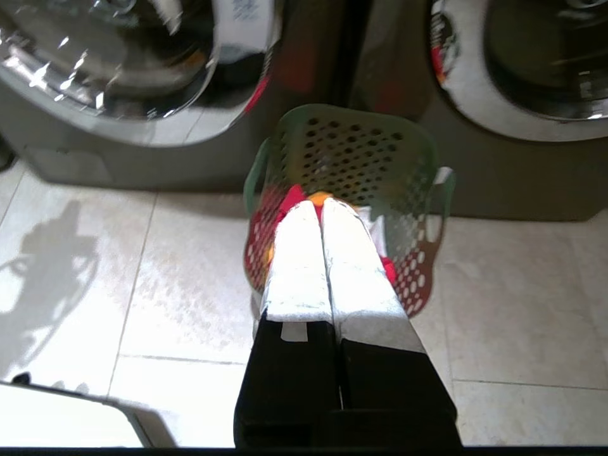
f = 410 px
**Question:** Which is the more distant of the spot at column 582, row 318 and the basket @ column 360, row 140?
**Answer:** the spot at column 582, row 318

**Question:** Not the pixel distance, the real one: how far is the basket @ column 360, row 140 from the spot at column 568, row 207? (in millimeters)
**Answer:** 556 mm

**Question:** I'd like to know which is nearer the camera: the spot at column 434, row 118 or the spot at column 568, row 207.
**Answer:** the spot at column 434, row 118

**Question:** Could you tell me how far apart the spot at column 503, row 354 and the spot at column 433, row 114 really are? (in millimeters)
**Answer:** 530 mm

